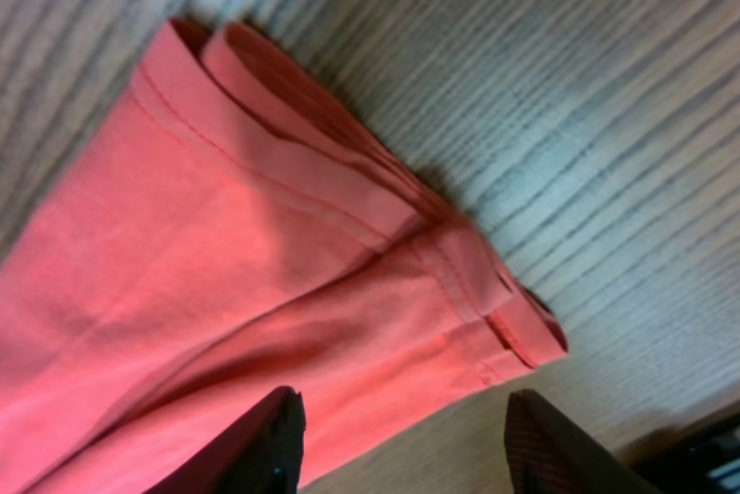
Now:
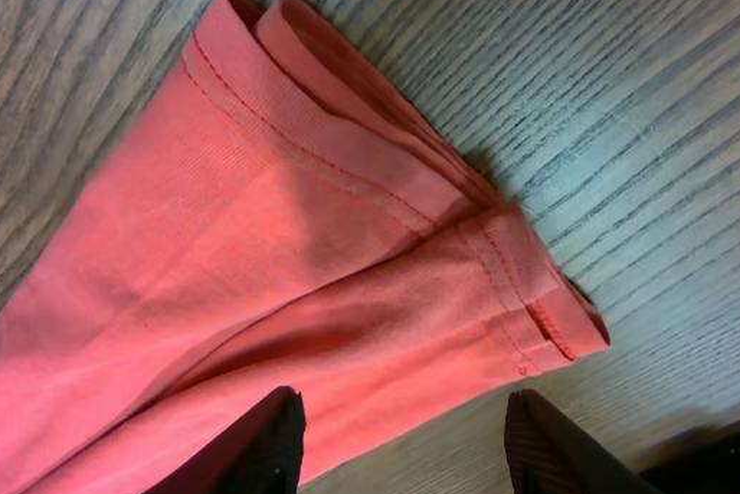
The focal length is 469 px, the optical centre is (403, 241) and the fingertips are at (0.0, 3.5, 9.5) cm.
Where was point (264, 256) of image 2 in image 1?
[221, 277]
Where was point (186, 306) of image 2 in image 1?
[143, 329]
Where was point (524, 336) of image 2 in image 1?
[485, 346]
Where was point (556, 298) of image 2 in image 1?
[513, 309]
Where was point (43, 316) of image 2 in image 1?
out of view
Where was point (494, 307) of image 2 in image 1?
[452, 320]
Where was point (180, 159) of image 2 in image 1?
[131, 184]
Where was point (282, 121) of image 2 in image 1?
[232, 145]
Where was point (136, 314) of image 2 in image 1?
[91, 340]
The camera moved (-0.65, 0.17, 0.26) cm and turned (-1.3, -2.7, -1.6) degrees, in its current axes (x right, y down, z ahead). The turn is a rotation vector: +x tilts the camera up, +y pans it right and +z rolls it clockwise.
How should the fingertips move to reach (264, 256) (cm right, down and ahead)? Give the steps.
Match in image 1: (221, 277)
Lens distortion: small
Corrected for the turn = (221, 277) rotated by (1.3, 2.7, 1.6) degrees = (245, 261)
Parallax in x = 245 - 264 = -19 px
Pixels from centre = 245 - 403 = -158 px
Depth = (focal length · move right - pixels from centre · move ahead) / parallax = (469 · (-0.65) - (-158) · 0.26) / (-19) = (-304.85 - (-41.08)) / (-19) = -263.77 / (-19) = 13.9 cm
Right of the camera = (x - centre x) · depth / focal length = (264 - 403) · 13.9 / 469 = -4.1 cm
Down from the camera = (y - centre y) · depth / focal length = (256 - 241) · 13.9 / 469 = 0.4 cm
Offset = (right, down, depth) - fingertips = (-4.1, 0.4, 13.9) - (0.0, 3.5, 9.5) = (-4.1, -3.1, 4.4) cm
Would closing now pinch that exact spot? no
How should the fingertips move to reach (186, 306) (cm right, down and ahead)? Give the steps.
Match in image 1: (143, 329)
Lens distortion: small
Corrected for the turn = (143, 329) rotated by (1.3, 2.7, 1.6) degrees = (170, 309)
Parallax in x = 170 - 186 = -16 px
Pixels from centre = 170 - 403 = -233 px
Depth = (focal length · move right - pixels from centre · move ahead) / parallax = (469 · (-0.65) - (-233) · 0.26) / (-16) = (-304.85 - (-60.58)) / (-16) = -244.27 / (-16) = 15.3 cm
Right of the camera = (x - centre x) · depth / focal length = (186 - 403) · 15.3 / 469 = -7.1 cm
Down from the camera = (y - centre y) · depth / focal length = (306 - 241) · 15.3 / 469 = 2.1 cm
Offset = (right, down, depth) - fingertips = (-7.1, 2.1, 15.3) - (0.0, 3.5, 9.5) = (-7.1, -1.4, 5.8) cm
Would closing now pinch that exact spot? no
